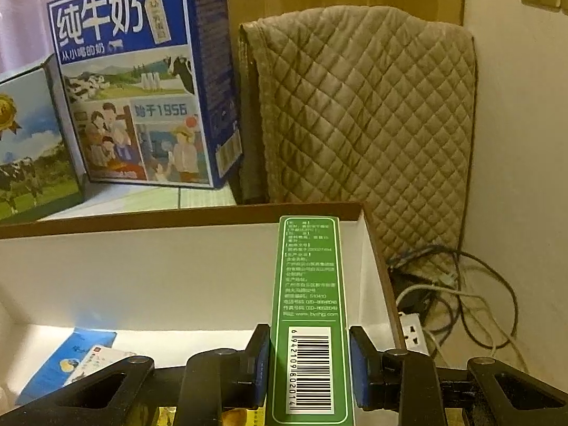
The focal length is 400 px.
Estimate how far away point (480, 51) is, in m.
0.611
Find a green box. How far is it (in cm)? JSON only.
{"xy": [309, 400], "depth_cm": 11.1}
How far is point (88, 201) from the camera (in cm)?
48.3
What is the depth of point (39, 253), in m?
0.254
